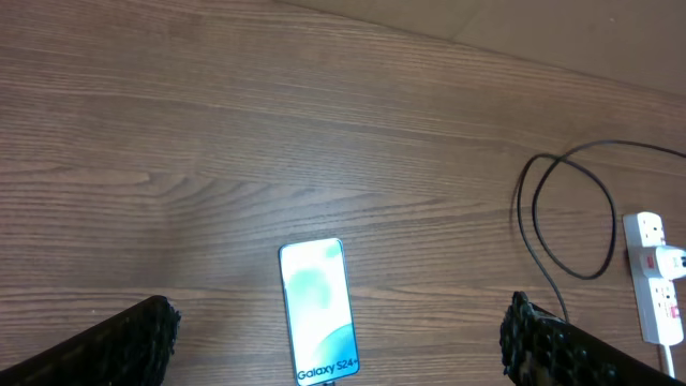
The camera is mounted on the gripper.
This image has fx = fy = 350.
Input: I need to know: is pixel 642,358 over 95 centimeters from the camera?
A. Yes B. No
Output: B
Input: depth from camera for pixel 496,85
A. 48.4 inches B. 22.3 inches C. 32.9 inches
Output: B
